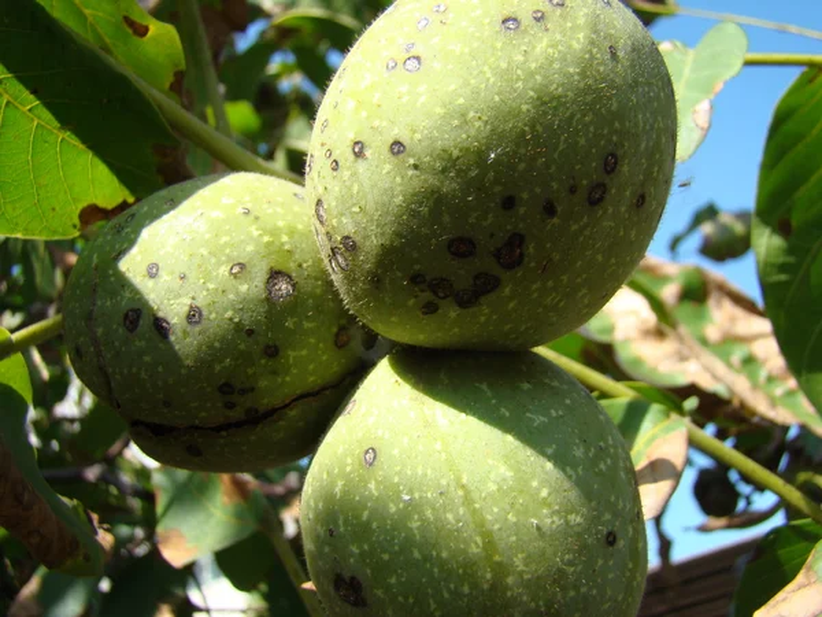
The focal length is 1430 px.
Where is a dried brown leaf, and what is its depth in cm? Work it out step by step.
Position in the image: (662, 472)
Edge pixels: (645, 520), (682, 427)
Apparent size = √((682 − 645)² + (520 − 427)²) = 100 px
Physical size ≈ 1.6 cm
Depth = focal length × physical size / apparent size = 1430 × 1.6 / 100 = 22.9 cm
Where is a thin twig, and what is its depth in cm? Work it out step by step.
Position in the image: (210, 136)
Edge pixels: (121, 69), (300, 184)
Apparent size = √((300 − 121)² + (184 − 69)²) = 213 px
Physical size ≈ 3.5 cm
Depth = focal length × physical size / apparent size = 1430 × 3.5 / 213 = 23.5 cm
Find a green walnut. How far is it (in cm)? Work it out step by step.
Position in the image: (214, 324)
Edge pixels: (140, 203), (296, 458)
Apparent size = √((296 − 140)² + (458 − 203)²) = 299 px
Physical size ≈ 4.2 cm
Depth = focal length × physical size / apparent size = 1430 × 4.2 / 299 = 20.1 cm
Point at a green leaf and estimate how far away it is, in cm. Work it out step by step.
Position in the image: (702, 78)
Edge pixels: (677, 159), (721, 23)
Apparent size = √((721 − 677)² + (159 − 23)²) = 143 px
Physical size ≈ 2.5 cm
Depth = focal length × physical size / apparent size = 1430 × 2.5 / 143 = 25.0 cm
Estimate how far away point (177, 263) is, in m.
0.199
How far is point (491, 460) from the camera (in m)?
0.184
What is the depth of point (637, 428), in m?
0.234
